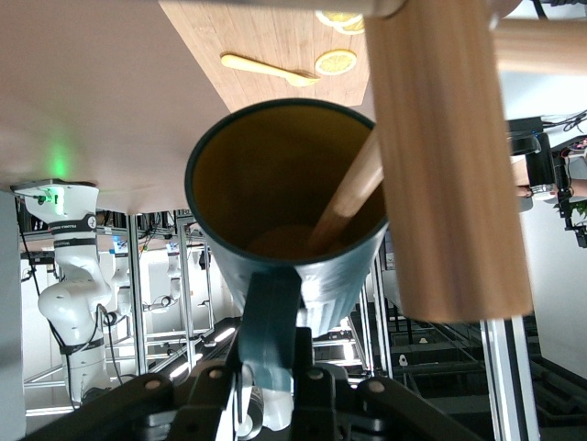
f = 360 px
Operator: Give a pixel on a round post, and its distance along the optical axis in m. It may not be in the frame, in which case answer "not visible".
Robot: (440, 156), 0.062 meters
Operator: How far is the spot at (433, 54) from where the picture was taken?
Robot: about 0.063 meters
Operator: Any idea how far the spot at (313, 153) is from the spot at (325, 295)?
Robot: about 0.063 meters
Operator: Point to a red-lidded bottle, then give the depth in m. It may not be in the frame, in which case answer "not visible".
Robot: not visible
